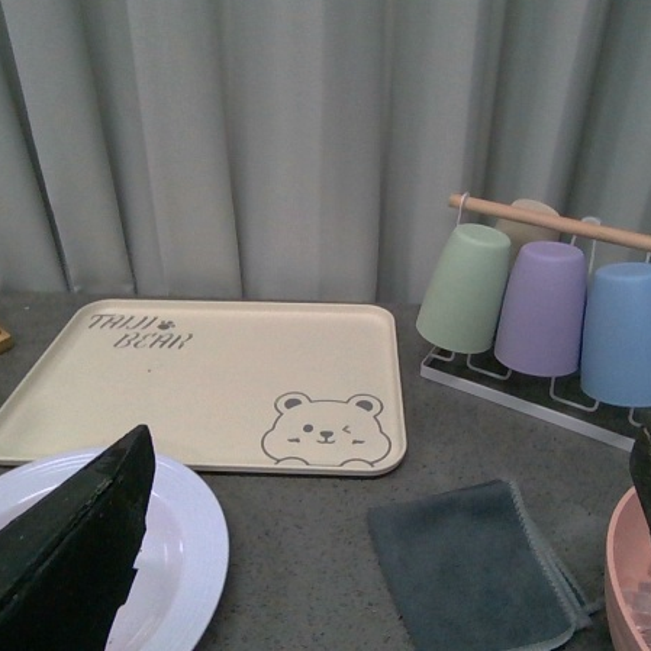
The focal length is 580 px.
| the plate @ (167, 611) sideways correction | 4.5 inches left. |
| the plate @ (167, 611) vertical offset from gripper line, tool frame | 10.9 inches down. |
